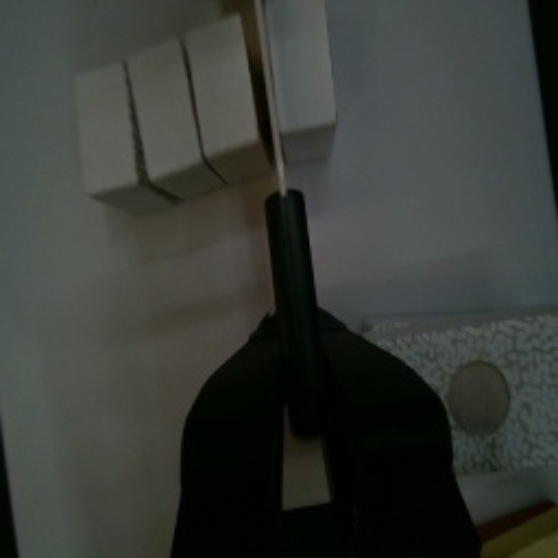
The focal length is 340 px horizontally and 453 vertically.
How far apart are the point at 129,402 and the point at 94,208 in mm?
71

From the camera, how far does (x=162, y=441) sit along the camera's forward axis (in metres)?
0.155

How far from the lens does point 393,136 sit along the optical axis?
0.150 m

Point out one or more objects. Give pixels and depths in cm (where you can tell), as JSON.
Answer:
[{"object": "speckled plate", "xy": [415, 360]}, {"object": "knife", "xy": [288, 251], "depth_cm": 9.9}]

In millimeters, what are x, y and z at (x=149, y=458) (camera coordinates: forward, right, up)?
(155, -59, -61)

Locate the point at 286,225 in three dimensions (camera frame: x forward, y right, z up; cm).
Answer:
(10.0, 0.2, 1.2)

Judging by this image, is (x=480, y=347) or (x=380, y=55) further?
(x=380, y=55)

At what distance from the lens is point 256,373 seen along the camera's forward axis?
0.092 metres

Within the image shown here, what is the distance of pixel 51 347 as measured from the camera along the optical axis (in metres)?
0.163

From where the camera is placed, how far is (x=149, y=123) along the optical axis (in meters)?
0.120

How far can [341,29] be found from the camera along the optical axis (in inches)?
6.11

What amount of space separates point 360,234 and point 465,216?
0.044m

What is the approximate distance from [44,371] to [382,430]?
0.532 feet

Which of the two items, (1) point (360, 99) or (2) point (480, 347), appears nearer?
(2) point (480, 347)

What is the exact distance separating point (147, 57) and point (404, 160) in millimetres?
107

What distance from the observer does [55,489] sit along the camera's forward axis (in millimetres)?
159

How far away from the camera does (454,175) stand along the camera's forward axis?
0.146m
